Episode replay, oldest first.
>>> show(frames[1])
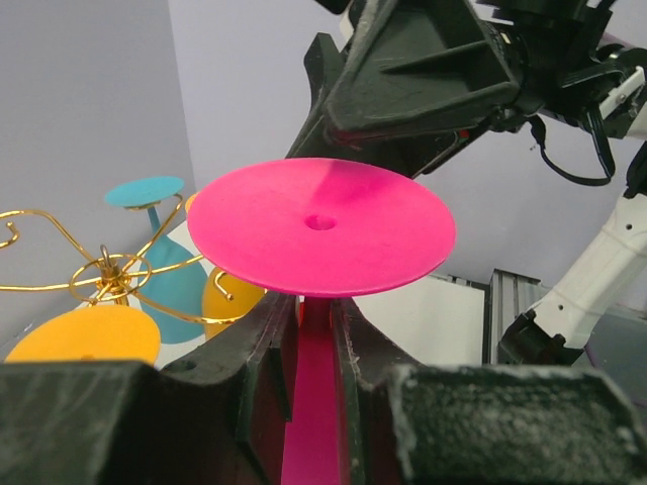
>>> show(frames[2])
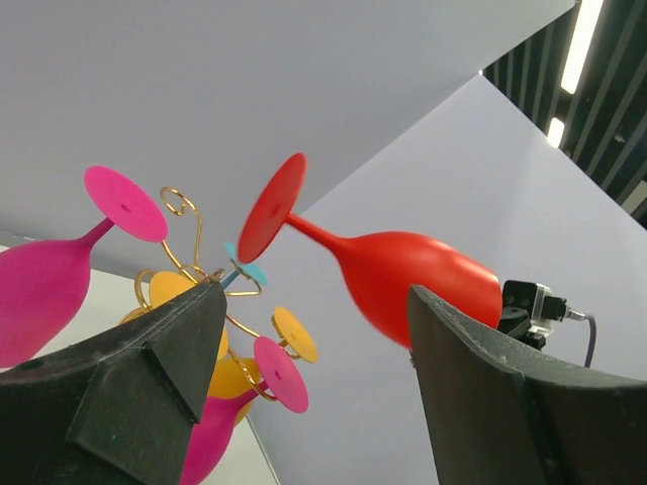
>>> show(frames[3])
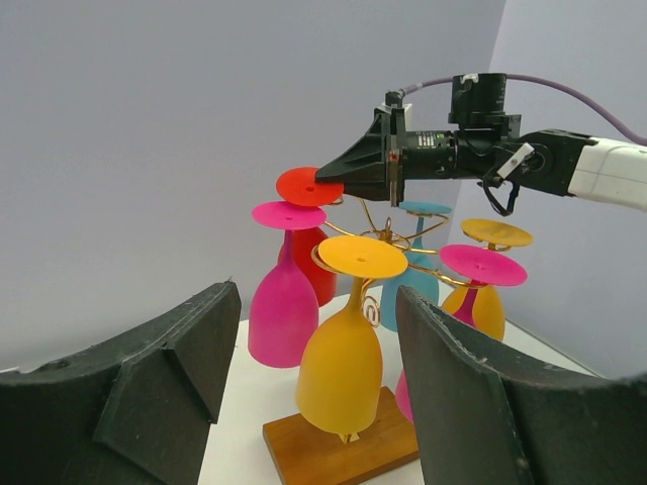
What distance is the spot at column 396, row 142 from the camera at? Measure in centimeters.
43.2 cm

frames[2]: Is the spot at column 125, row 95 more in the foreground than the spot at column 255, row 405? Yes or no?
yes

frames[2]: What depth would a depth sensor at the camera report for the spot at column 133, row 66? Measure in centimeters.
56.0 cm

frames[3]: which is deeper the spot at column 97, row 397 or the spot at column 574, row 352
the spot at column 574, row 352

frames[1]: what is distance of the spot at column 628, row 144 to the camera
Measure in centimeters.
62.3 cm

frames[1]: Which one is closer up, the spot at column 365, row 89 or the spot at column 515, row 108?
the spot at column 365, row 89

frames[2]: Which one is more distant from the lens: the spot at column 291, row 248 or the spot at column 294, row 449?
the spot at column 291, row 248

